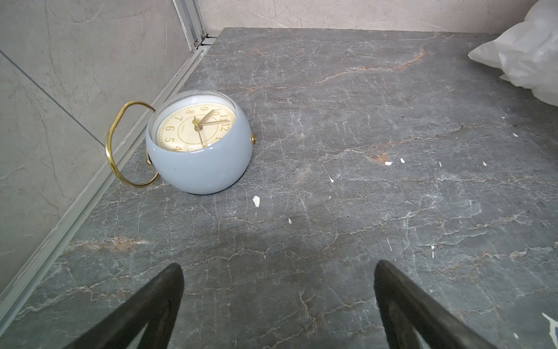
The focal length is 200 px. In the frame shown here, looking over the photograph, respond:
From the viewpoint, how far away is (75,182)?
0.237 metres

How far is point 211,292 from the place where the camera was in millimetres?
138

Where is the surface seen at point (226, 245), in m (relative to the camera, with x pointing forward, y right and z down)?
(0.155, -0.041, 0.058)

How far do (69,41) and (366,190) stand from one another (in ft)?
1.154

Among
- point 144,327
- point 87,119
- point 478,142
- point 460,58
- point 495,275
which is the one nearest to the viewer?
point 144,327

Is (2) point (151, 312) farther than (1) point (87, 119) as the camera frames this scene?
No

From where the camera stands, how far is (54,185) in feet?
0.715

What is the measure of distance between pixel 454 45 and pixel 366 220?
31.9 cm

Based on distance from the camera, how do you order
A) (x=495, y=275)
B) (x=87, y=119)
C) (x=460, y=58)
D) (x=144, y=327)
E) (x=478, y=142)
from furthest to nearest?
(x=460, y=58)
(x=87, y=119)
(x=478, y=142)
(x=495, y=275)
(x=144, y=327)

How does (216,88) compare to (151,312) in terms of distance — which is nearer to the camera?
(151,312)

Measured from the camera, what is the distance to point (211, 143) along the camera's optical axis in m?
0.157

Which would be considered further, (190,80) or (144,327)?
(190,80)

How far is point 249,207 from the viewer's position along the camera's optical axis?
0.561 feet

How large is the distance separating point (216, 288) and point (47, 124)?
24.6 centimetres

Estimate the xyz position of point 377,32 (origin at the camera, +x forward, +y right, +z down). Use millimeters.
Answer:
(327, 165, -209)

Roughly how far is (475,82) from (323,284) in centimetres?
29.9

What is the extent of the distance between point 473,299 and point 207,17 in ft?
1.699

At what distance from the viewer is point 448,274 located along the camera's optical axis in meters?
0.135

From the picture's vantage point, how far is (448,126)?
0.208 m

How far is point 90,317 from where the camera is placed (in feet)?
0.440

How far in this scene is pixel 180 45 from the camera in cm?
38.0

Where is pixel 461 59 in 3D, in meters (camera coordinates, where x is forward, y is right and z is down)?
(0.274, 0.257, -0.140)

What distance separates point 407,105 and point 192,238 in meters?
0.261
